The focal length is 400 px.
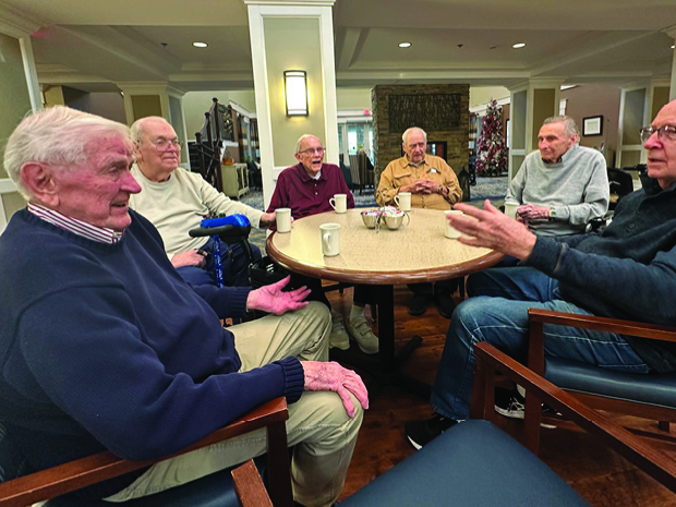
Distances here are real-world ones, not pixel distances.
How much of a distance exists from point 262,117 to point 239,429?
11.1ft

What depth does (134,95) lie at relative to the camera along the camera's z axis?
7.33m

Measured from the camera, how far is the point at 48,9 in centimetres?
366

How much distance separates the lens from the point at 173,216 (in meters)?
2.28

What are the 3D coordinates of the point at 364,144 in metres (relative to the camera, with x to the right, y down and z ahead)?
(1.10, -4.35, 16.02)

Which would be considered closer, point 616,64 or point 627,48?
point 627,48

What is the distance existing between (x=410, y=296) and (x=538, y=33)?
16.4ft

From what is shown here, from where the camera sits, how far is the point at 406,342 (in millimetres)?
2262

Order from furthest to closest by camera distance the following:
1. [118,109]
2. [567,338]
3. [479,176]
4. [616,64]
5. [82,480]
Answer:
1. [479,176]
2. [118,109]
3. [616,64]
4. [567,338]
5. [82,480]

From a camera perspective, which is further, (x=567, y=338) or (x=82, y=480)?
(x=567, y=338)

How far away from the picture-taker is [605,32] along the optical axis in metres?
5.52

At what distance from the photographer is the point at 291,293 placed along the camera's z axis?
4.56 feet

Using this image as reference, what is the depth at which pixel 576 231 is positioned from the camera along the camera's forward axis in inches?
89.0

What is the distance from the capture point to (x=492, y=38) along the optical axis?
5933mm

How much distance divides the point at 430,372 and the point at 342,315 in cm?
72

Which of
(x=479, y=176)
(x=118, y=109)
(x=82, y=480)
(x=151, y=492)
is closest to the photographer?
(x=82, y=480)

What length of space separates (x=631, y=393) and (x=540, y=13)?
4410 mm

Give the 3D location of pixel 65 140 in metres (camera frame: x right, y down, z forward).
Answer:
(-0.50, -0.21, 0.78)

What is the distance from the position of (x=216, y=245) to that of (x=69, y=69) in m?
6.61

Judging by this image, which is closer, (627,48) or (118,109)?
(627,48)

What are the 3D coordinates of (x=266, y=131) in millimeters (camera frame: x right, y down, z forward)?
(-644, -1119, 3738)

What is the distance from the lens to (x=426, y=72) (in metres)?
7.70

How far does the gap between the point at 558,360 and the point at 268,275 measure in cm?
125
